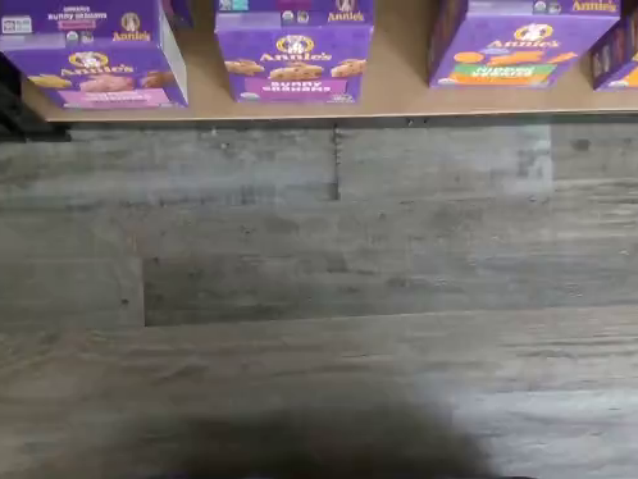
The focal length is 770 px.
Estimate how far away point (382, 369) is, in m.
0.936
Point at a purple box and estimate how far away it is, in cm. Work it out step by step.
Location: (290, 50)
Endpoints: (222, 51), (368, 51)
Size in pixels = 368 - 222 = 146 px
Actual size ~ 13.7 cm
Depth = focal length * actual size / size in pixels = 770 * 13.7 / 146 = 72.3 cm
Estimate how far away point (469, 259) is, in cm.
94.5
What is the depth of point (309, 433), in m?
0.931
